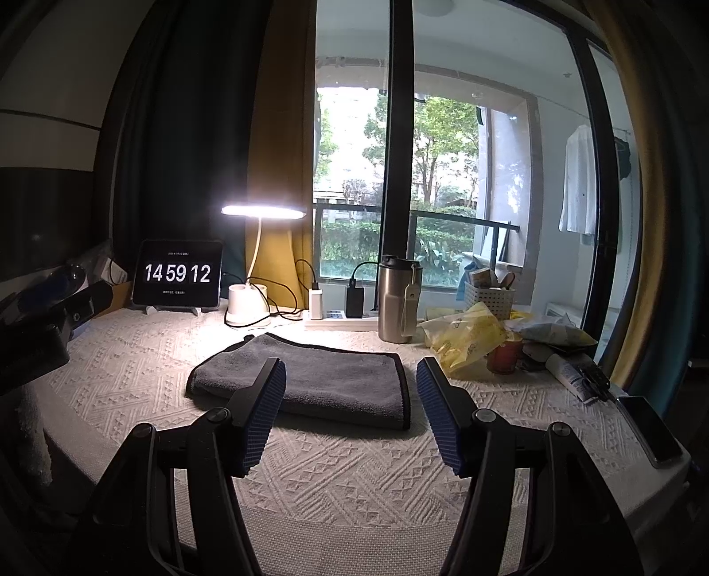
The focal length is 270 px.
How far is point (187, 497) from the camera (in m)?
0.15
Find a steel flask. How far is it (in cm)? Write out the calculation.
Pixel: (396, 306)
Edges: (378, 298), (418, 300)
Apparent size = √((418 - 378)² + (300 - 298)²) = 40 px
Physical size ≈ 8.0 cm
Distance = focal length · physical size / apparent size = 270 · 8.0 / 40 = 54.0 cm
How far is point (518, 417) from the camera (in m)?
0.28
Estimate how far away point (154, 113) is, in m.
0.52
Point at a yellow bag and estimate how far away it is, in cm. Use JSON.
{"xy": [465, 337], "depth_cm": 39.1}
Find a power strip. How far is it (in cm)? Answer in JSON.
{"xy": [336, 319], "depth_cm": 58.6}
